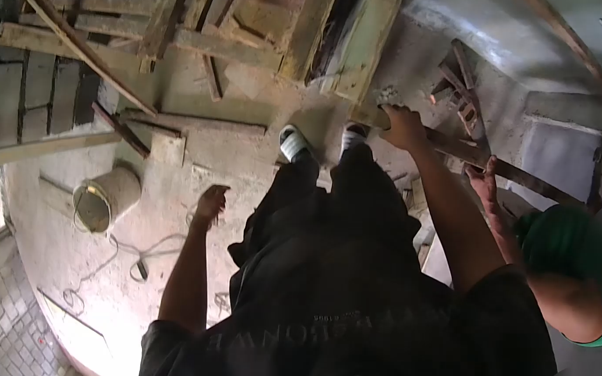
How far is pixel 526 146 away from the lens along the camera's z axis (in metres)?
1.191

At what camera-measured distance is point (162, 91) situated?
1.193 m

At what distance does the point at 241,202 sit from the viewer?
4.741 feet

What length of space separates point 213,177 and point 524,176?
1378 mm

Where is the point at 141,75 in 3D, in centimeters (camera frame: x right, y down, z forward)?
(-85.0, -56.4, 114.2)

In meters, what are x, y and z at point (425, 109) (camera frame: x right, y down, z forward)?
(0.636, -0.392, 1.231)

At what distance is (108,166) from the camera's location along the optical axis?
4.481ft

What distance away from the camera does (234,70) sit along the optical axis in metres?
1.200

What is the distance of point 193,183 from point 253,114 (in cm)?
50.2

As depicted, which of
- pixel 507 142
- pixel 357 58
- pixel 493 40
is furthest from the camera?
pixel 507 142

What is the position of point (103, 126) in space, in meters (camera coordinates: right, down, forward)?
(-1.162, -0.323, 1.228)

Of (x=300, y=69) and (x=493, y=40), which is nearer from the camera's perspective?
(x=300, y=69)

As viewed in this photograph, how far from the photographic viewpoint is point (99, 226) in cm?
112.6

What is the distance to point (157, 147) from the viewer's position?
129.9 centimetres

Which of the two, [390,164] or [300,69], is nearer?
[300,69]

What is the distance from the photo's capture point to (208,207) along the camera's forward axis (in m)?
0.586

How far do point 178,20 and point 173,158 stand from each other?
38.36 inches

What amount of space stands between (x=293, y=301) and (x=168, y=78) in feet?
4.260

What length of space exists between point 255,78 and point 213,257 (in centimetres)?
102.9

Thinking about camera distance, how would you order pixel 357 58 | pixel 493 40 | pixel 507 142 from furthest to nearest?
1. pixel 507 142
2. pixel 493 40
3. pixel 357 58

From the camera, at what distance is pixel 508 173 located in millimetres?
588

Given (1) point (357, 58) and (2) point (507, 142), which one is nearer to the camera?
(1) point (357, 58)

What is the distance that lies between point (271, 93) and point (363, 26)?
80.5cm
